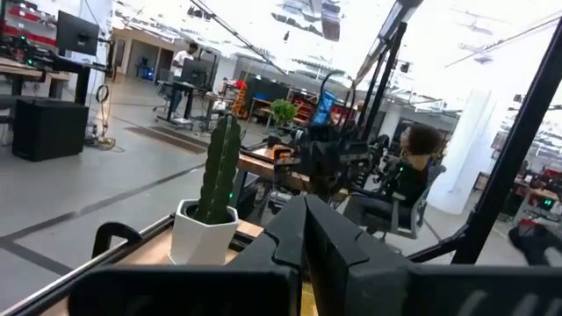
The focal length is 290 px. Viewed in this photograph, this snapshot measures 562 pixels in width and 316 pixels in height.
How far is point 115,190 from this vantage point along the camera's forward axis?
9.249 ft

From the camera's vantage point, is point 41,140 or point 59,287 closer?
point 59,287

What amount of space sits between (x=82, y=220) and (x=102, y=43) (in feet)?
9.397

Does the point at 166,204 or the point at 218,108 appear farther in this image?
the point at 218,108

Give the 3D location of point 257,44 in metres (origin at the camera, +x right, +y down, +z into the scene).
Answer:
(-0.487, -2.247, 5.493)

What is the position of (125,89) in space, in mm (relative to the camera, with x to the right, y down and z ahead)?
(-3329, -1485, 5958)

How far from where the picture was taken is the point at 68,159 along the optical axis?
318.4 centimetres

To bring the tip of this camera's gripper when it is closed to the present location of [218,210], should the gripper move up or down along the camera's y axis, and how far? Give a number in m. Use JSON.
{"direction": "down", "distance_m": 0.089}

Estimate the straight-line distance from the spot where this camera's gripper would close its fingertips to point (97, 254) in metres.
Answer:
0.701

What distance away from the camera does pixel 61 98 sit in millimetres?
3537

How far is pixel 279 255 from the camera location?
0.204ft

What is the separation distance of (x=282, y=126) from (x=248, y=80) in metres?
3.447

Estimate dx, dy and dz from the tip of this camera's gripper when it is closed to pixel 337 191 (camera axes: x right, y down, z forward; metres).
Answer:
(0.095, 0.041, 0.436)

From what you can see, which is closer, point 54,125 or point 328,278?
point 328,278

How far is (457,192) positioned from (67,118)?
5.849 meters

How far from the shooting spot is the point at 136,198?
2784 mm

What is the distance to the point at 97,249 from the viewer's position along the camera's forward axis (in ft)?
2.093

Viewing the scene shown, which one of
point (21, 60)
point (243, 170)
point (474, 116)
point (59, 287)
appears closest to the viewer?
point (59, 287)

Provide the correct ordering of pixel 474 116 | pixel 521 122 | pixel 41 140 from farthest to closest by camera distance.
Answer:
pixel 474 116
pixel 41 140
pixel 521 122

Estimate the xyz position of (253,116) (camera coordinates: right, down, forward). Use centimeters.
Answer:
(-59.7, -89.0, 576.2)

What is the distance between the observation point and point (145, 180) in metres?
3.249

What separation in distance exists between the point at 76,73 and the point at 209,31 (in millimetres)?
2672

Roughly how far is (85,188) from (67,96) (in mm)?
1816

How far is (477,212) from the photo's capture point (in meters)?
0.643

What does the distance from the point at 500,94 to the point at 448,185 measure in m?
1.695

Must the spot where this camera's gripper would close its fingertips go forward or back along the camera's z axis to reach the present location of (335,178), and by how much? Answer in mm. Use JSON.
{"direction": "forward", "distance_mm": 440}

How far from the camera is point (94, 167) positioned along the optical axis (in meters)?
3.195
